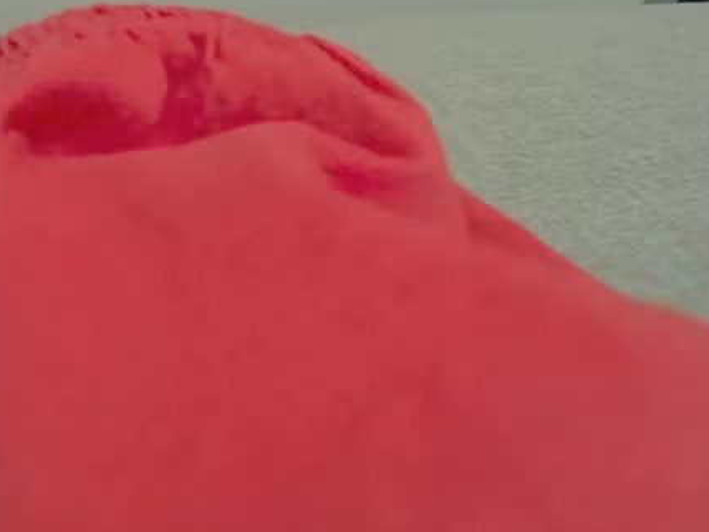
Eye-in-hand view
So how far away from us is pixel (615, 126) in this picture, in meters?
~0.322 meters

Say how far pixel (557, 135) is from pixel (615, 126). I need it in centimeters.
~2.9 centimeters

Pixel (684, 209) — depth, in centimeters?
~28.7 centimeters

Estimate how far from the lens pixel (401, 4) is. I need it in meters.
~0.760 meters

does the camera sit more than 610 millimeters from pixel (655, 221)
No

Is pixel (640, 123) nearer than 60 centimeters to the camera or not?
Yes

